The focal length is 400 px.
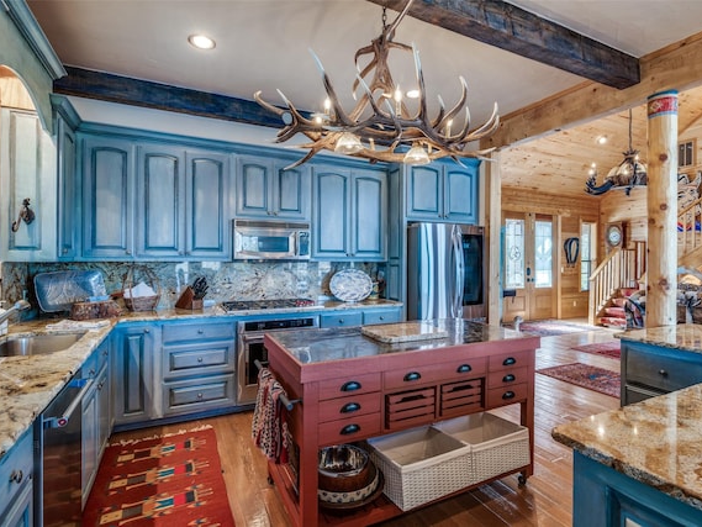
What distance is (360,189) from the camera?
426 cm

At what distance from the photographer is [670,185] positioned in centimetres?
286

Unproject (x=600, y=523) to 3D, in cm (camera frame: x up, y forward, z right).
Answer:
(-66, 98, 63)

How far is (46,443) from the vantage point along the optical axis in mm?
1383

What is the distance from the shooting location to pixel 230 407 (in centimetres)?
344

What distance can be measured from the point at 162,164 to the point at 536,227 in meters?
7.51

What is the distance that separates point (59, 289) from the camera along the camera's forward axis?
3078 mm

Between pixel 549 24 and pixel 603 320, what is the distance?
707cm

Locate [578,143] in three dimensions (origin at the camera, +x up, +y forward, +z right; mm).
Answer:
(2192, 7145, 4166)

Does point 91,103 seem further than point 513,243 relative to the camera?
No

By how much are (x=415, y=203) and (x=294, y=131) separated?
7.76 feet

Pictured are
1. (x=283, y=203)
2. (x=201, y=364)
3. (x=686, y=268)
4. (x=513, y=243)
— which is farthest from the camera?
(x=513, y=243)

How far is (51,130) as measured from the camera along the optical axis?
2.62m

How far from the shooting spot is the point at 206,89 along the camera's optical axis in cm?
352

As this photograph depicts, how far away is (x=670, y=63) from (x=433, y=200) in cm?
221

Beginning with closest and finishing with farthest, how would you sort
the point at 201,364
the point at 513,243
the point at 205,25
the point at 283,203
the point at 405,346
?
the point at 405,346
the point at 205,25
the point at 201,364
the point at 283,203
the point at 513,243

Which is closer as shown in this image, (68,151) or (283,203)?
(68,151)

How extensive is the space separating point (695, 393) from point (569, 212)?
27.9 ft

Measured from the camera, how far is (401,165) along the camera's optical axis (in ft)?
13.7

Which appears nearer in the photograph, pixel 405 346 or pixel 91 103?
pixel 405 346

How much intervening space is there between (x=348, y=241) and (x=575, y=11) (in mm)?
2633

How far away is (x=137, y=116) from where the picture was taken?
3.61 meters

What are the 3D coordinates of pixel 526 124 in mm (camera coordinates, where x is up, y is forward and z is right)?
(1412, 3970, 1779)
